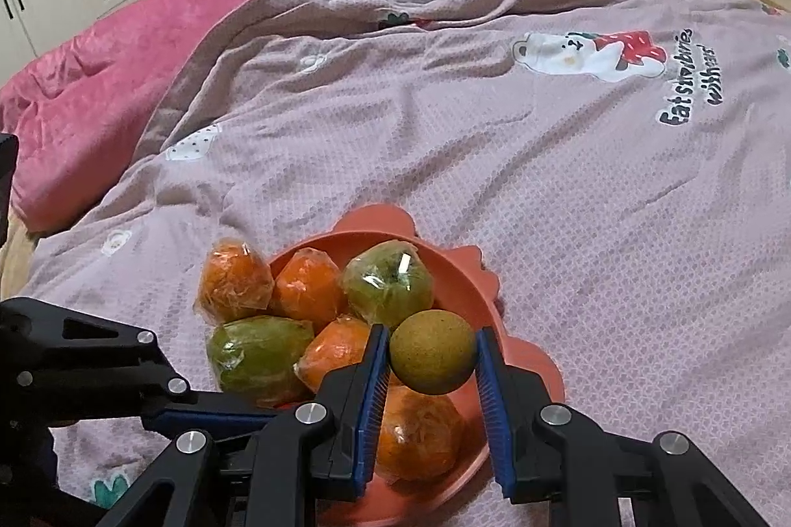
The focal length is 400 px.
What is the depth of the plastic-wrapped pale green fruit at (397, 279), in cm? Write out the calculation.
Actual size: about 3.6 cm
Endpoints: (351, 306), (423, 264)
Size in pixels = sqrt((423 - 351)^2 + (306 - 264)^2) = 83 px
Depth = focal length * actual size / size in pixels = 400 * 3.6 / 83 = 17.3 cm
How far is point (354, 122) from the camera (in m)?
0.289
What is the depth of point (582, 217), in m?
0.206
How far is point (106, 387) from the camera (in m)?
0.094
